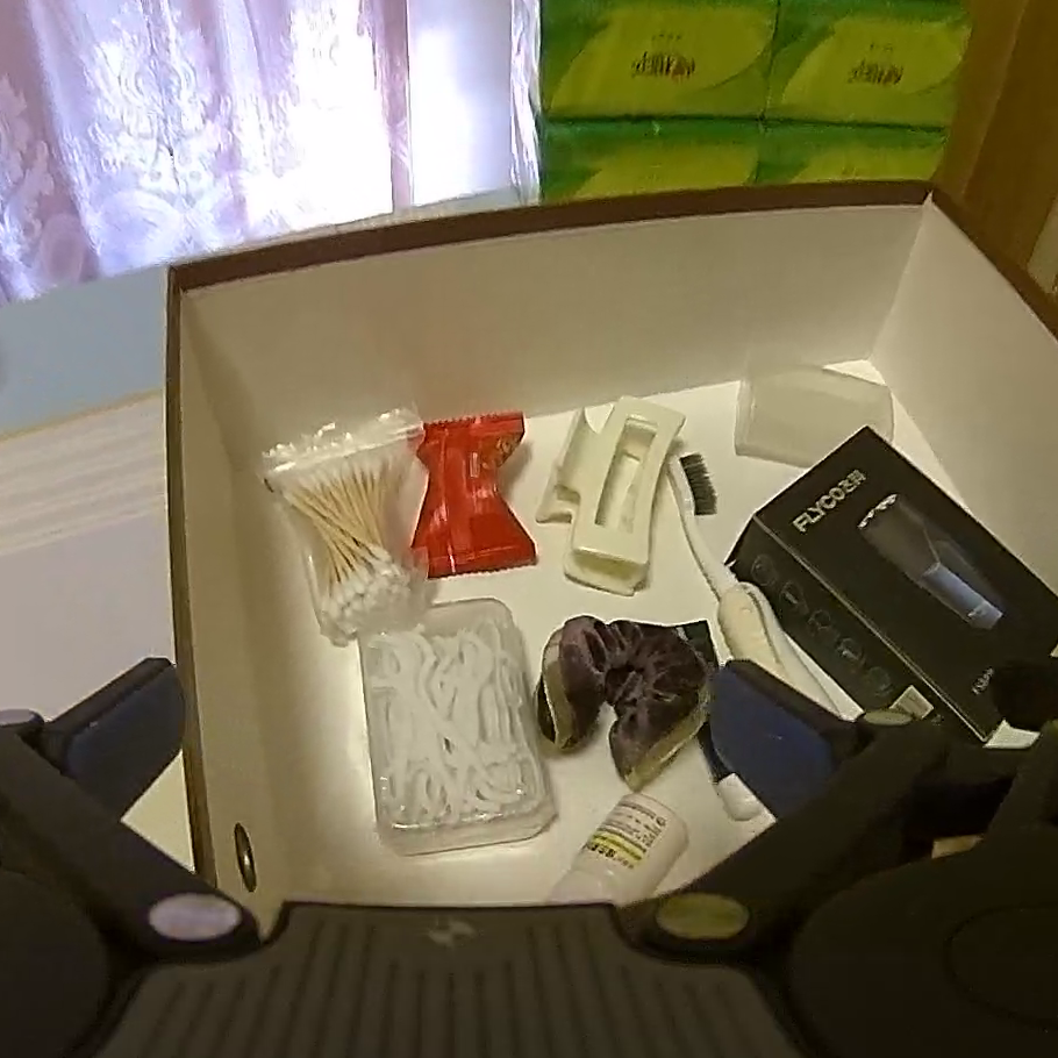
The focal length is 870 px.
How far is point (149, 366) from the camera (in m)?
0.434
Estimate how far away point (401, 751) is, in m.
0.279
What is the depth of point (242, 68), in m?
1.161
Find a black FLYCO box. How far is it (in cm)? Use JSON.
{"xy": [873, 569], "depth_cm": 29.6}
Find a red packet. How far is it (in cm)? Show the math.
Location: (466, 527)
Edges: (462, 419), (476, 571)
Apparent size = sqrt((476 - 462)**2 + (571 - 419)**2) = 153 px
True size ~ 6.6 cm
Distance from the camera = focal length * true size / apparent size = 870 * 6.6 / 153 = 37.5 cm
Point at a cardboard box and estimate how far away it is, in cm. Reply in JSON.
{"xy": [544, 312], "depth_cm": 35.4}
